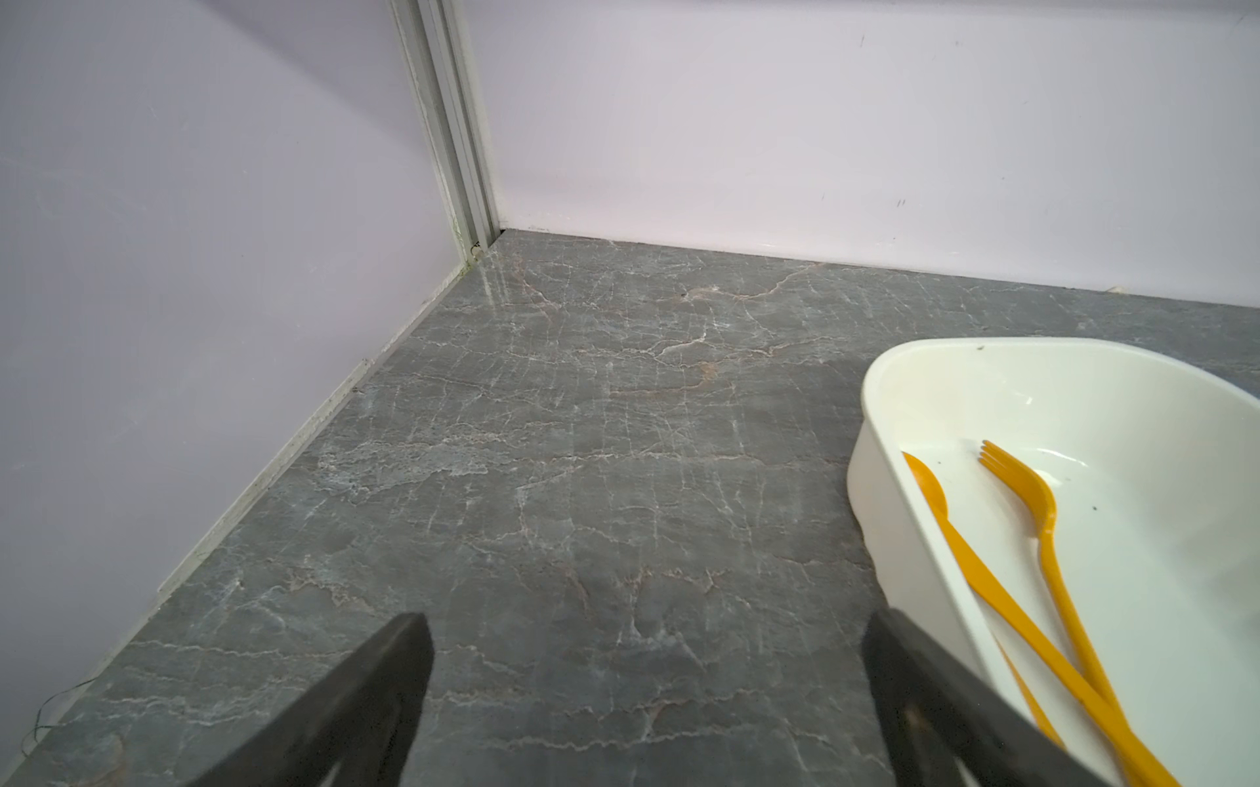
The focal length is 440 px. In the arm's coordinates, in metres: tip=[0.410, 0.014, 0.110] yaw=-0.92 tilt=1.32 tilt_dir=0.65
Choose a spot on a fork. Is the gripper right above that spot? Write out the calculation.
Fork: pixel (1044, 545)
Where the gripper would land: (636, 758)
Gap right in the picture ≈ 0.182 m
Gap up in the picture ≈ 0.065 m
Picture right, in the arm's axes = (cos(yaw), sin(yaw)) = (cos(-0.92), sin(-0.92)) = (0.606, -0.796)
Picture up, in the arm's axes = (-sin(yaw), cos(yaw)) = (0.796, 0.606)
Move = gap right · picture right + gap up · picture up = 0.182 · (0.606, -0.796) + 0.065 · (0.796, 0.606) = (0.162, -0.105) m
Target = tip + move = (0.410, 0.014) + (0.162, -0.105) = (0.572, -0.091) m
Distance to move = √(0.162² + (-0.105)²) = 0.193 m
Lined up (within 0.02 m)? 0.193 ≥ 0.02, so no
